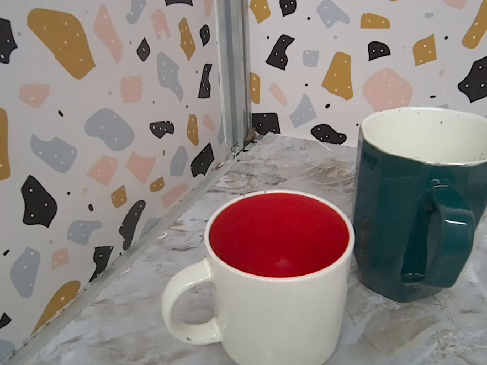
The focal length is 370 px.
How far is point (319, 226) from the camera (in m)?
0.233
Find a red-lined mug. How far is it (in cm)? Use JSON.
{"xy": [278, 237], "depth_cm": 25.2}
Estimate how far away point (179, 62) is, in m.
0.428
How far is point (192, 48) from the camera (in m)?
0.443
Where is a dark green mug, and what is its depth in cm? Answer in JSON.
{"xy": [422, 223], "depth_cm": 21.5}
